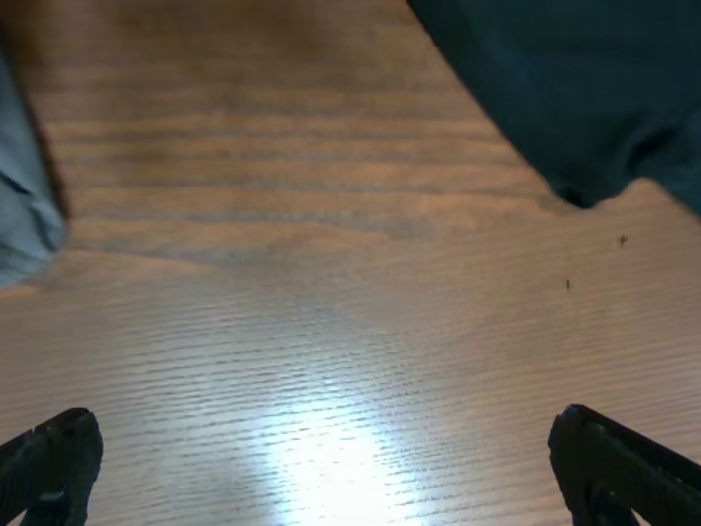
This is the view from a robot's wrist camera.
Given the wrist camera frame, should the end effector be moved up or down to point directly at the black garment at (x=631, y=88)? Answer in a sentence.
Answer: Head up to aim at the black garment at (x=631, y=88).
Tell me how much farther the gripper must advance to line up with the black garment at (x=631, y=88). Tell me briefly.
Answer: 18.8 cm or so.
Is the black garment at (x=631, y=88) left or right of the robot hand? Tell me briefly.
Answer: Easy: right.
